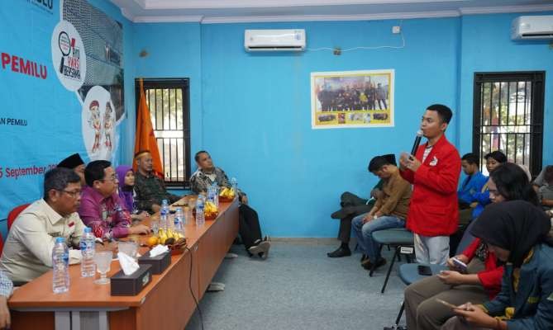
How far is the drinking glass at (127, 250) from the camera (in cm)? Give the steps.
Edges: (118, 249), (137, 249)
Real size ≈ 9.8 cm
Size in the image = 137 − 118 = 19 px
Focal length ≈ 410 px
Distance from the camera = focal length × real size / size in the image = 410 × 9.8 / 19 = 211.5 cm
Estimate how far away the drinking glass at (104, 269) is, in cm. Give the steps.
Edges: (103, 250), (103, 284)
Real size ≈ 14.9 cm
Size in the image = 284 − 250 = 34 px
Distance from the camera = focal length × real size / size in the image = 410 × 14.9 / 34 = 179.7 cm
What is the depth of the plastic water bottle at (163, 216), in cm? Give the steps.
Edges: (164, 199), (164, 229)
Real size ≈ 20.3 cm
Size in the image = 229 − 199 = 30 px
Distance from the camera = focal length × real size / size in the image = 410 × 20.3 / 30 = 277.4 cm
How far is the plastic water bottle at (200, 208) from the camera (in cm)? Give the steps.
Edges: (199, 194), (200, 226)
Real size ≈ 23.9 cm
Size in the image = √((200 − 199)² + (226 − 194)²) = 32 px
Distance from the camera = focal length × real size / size in the image = 410 × 23.9 / 32 = 306.2 cm
